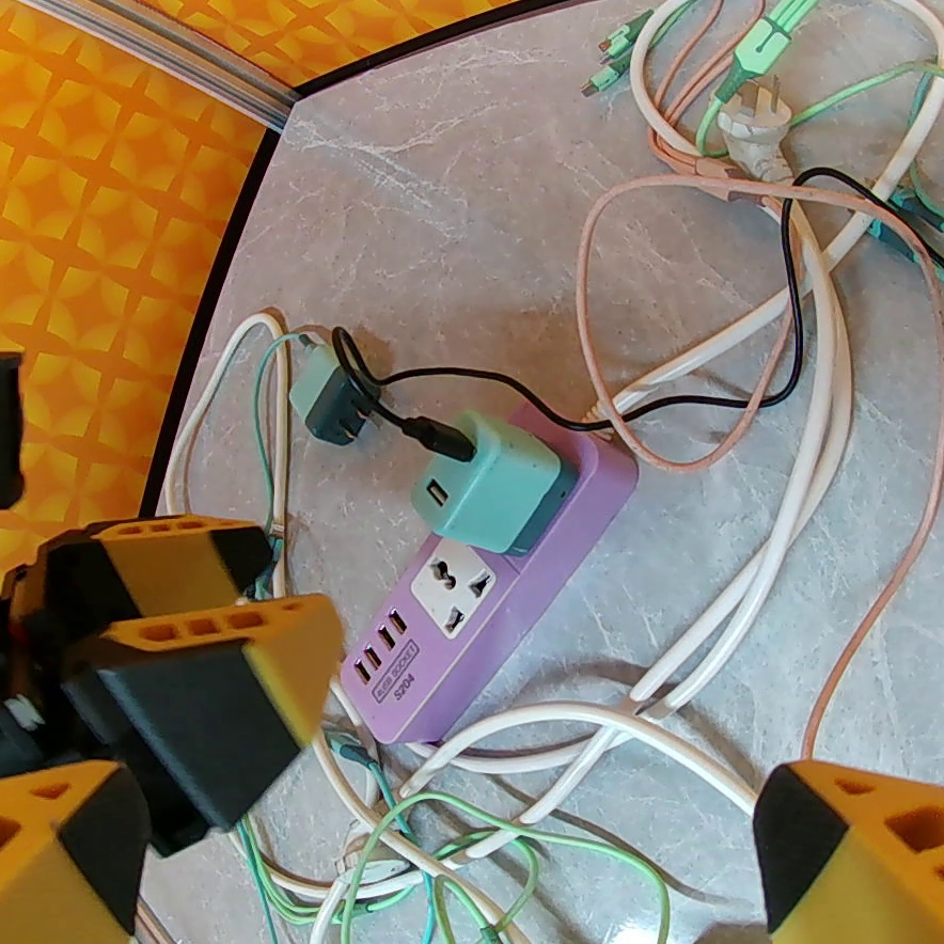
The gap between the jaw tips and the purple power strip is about eight inches.
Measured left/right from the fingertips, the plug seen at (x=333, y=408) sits two inches to the left.
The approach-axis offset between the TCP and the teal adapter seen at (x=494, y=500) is six inches.
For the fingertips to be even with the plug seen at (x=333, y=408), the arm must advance eleven inches.
